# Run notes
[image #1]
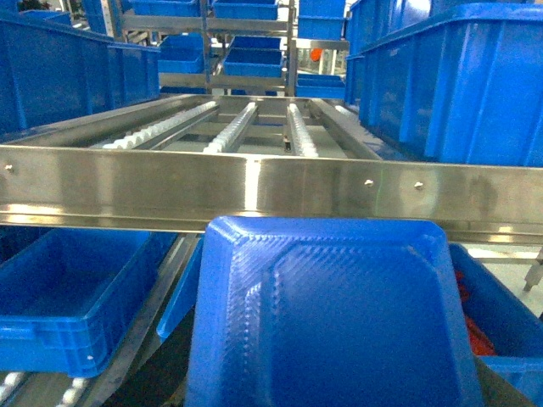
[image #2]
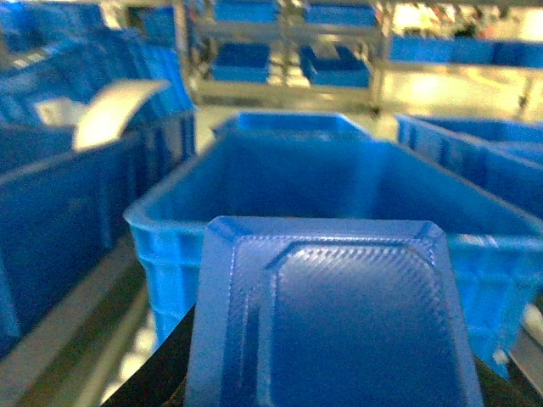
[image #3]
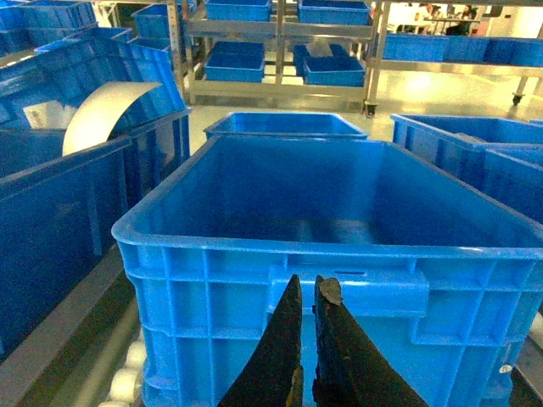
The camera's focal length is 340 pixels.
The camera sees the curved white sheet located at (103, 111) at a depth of 534 millimetres.
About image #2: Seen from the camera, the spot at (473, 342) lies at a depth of 273 millimetres.
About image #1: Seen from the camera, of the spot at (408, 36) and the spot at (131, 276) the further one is the spot at (131, 276).
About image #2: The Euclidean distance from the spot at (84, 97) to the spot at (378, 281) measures 704 millimetres.
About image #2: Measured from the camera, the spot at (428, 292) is 63 millimetres away.
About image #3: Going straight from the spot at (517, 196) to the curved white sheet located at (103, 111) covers 643 millimetres.
